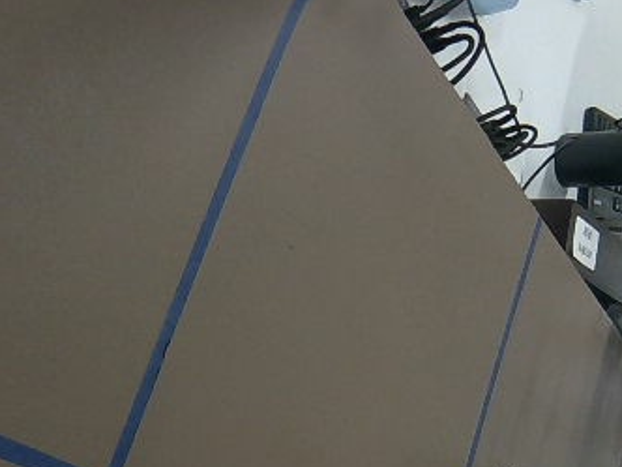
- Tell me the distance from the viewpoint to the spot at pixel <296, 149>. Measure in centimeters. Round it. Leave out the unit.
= 57
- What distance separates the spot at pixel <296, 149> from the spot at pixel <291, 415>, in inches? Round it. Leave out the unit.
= 7
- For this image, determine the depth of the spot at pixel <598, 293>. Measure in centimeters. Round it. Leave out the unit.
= 114
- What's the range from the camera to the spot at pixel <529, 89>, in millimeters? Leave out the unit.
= 1083
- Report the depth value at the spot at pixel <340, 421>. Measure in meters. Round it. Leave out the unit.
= 0.62
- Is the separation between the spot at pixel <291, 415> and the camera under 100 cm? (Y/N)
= Y.
